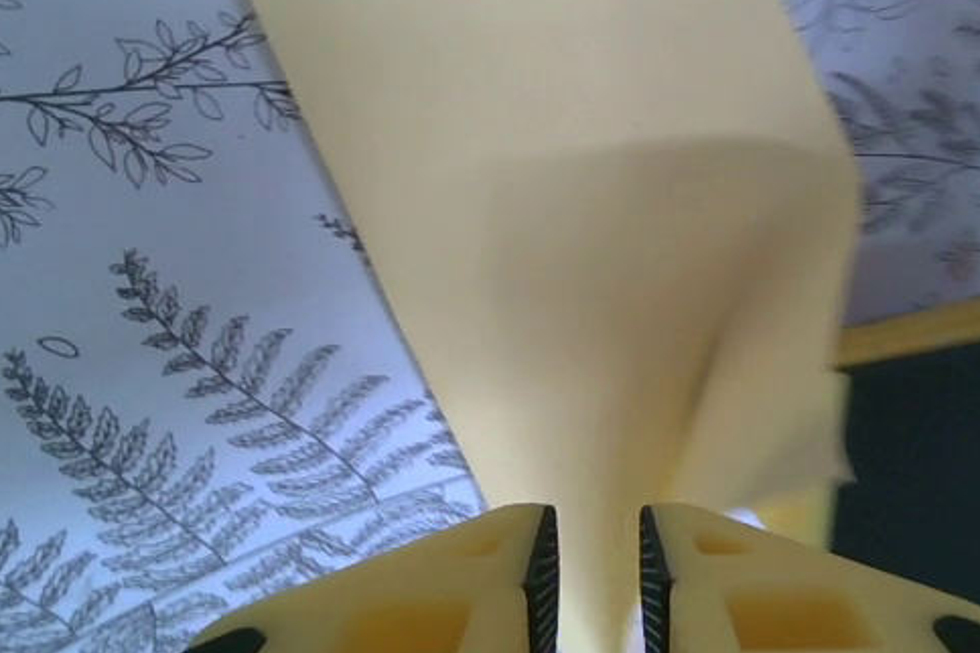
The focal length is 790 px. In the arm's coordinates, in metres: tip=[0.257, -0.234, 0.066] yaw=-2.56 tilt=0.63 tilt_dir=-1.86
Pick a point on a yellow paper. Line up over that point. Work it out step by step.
Yellow paper: at (575, 130)
Going straight down, the gripper lands at: (453, 427)
Gap right in the picture ~ 0.024 m
Gap up in the picture ~ 0.053 m
Picture right, in the arm's axes = (cos(yaw), sin(yaw)) = (cos(-2.56), sin(-2.56)) = (-0.836, -0.549)
Picture up, in the arm's axes = (-sin(yaw), cos(yaw)) = (0.549, -0.836)
Move = gap right * picture right + gap up * picture up = 0.024 * (-0.836, -0.549) + 0.053 * (0.549, -0.836) = (0.009, -0.057) m
Target = tip + move = (0.257, -0.234) + (0.009, -0.057) = (0.266, -0.291) m
Length of the move = sqrt(0.009**2 + (-0.057)**2) = 0.058 m
Lined up to begin with (within 0.02 m)? 0.058 >= 0.02, so no
